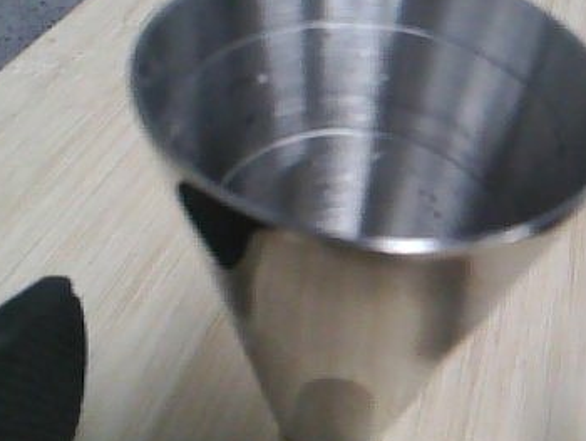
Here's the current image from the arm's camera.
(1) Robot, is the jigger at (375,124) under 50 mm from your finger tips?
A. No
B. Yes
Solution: B
